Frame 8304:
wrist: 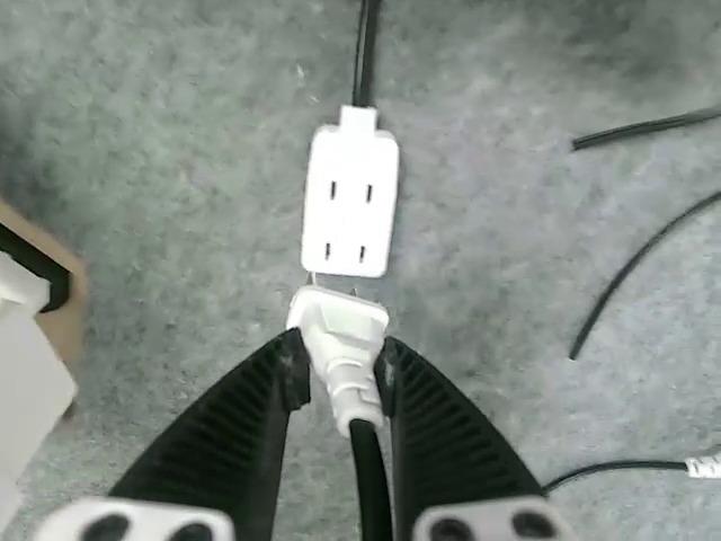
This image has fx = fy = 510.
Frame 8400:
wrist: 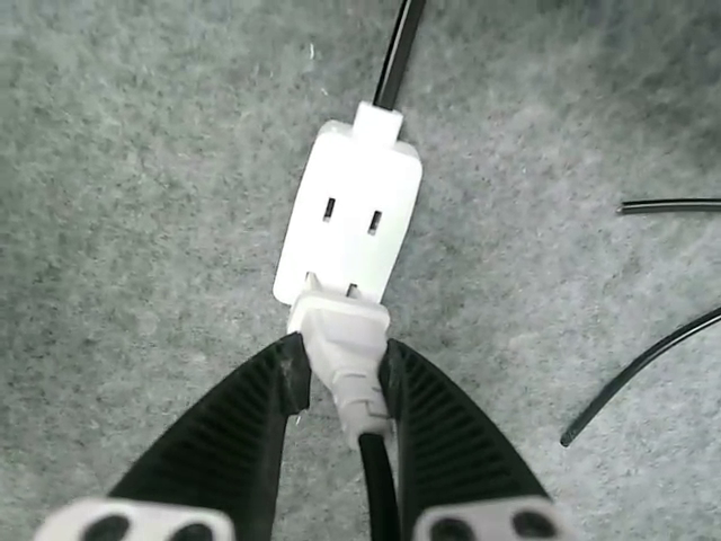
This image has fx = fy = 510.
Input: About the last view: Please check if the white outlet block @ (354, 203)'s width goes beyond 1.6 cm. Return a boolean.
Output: true
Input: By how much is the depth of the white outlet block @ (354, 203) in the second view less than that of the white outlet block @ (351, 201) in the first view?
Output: 3.9 cm
